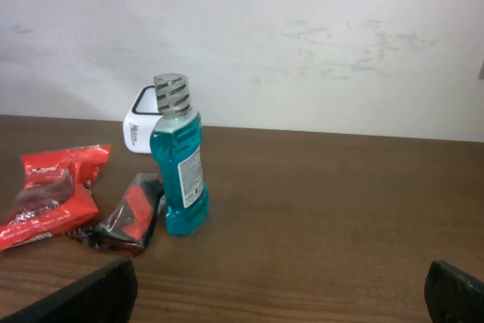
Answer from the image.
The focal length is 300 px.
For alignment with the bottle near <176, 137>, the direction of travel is left.
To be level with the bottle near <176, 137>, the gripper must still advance 19.9 cm.
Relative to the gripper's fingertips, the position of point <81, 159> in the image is higher.
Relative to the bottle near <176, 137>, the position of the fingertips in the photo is lower.
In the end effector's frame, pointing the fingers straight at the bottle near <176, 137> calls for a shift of 10.0 cm to the left and 2.3 cm down.
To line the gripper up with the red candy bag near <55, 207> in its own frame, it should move 24.6 cm to the left and 10.5 cm down.
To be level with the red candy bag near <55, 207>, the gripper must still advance 20.2 cm.
